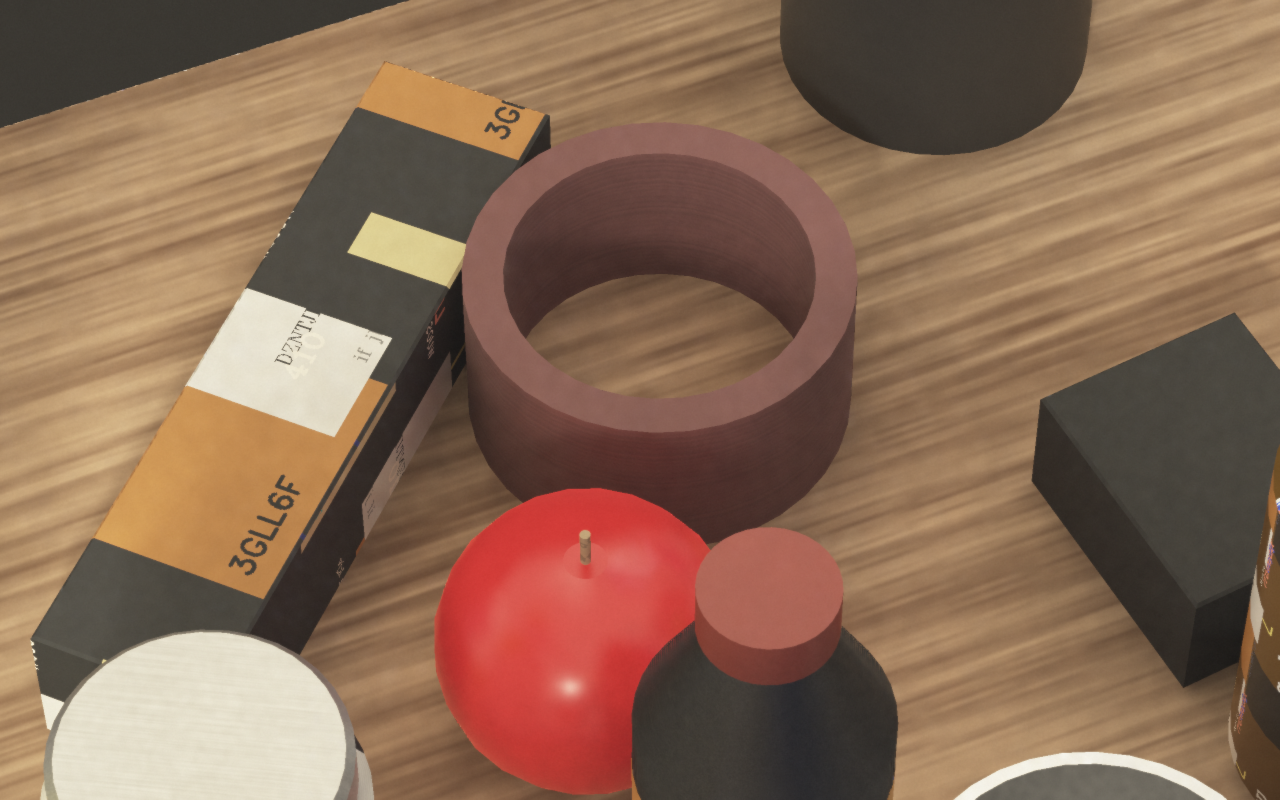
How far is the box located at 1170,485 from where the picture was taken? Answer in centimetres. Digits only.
111.4
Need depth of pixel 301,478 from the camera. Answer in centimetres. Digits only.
111.0
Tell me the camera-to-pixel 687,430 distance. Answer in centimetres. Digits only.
110.8
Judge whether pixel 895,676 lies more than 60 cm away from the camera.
Yep.
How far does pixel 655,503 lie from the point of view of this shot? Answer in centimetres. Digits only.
113.1
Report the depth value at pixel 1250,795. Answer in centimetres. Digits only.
110.3
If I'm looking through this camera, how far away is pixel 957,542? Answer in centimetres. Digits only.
114.7
